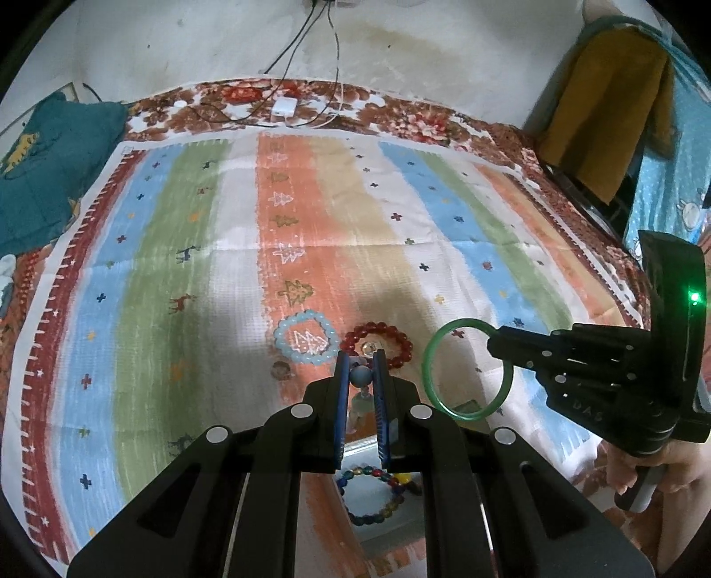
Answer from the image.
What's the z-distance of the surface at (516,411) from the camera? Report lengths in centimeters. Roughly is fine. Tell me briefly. The surface at (516,411) lies at roughly 28 cm from the camera.
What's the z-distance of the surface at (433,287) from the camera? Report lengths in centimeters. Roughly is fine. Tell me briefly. The surface at (433,287) lies at roughly 39 cm from the camera.
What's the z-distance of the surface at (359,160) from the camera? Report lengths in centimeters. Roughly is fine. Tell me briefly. The surface at (359,160) lies at roughly 58 cm from the camera.
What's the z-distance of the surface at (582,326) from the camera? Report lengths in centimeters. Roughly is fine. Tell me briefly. The surface at (582,326) lies at roughly 16 cm from the camera.
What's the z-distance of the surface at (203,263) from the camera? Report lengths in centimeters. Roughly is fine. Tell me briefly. The surface at (203,263) lies at roughly 31 cm from the camera.
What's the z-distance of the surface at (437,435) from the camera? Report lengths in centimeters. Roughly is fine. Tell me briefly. The surface at (437,435) lies at roughly 6 cm from the camera.
